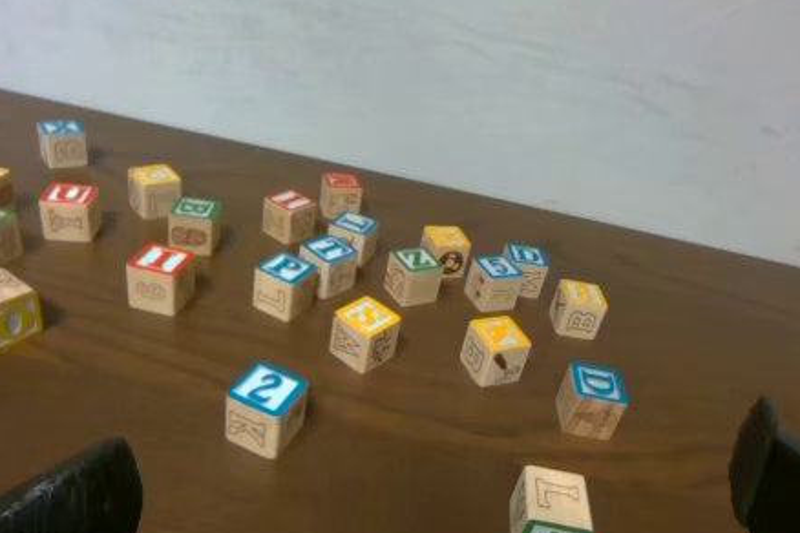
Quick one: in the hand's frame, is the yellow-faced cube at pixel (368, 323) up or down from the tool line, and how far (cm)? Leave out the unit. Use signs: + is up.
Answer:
-10.1
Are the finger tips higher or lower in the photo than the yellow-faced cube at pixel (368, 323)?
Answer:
lower
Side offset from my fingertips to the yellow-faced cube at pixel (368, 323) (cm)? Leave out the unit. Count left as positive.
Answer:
+3.7
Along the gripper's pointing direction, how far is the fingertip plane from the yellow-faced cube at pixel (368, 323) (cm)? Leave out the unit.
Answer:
23.3
